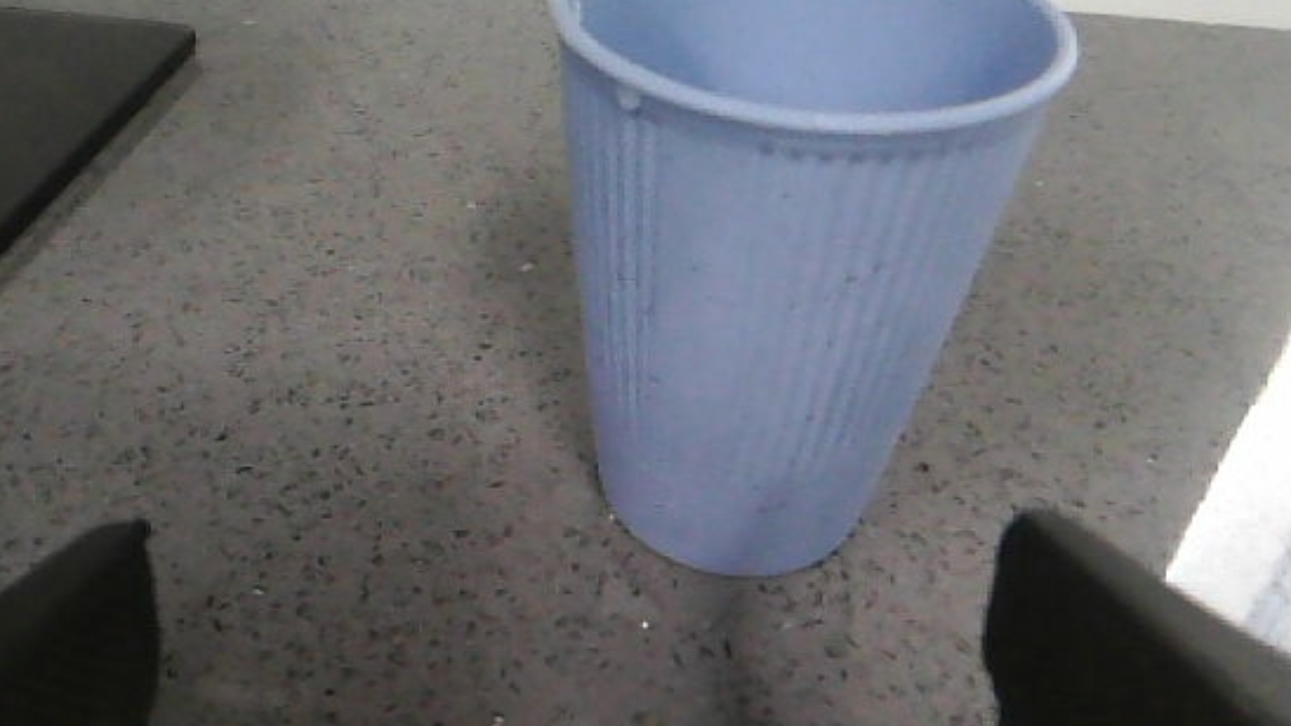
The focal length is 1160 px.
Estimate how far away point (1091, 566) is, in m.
0.091
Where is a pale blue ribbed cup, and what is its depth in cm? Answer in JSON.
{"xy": [780, 53], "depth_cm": 20.0}
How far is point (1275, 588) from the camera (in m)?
0.232
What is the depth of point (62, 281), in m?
0.292
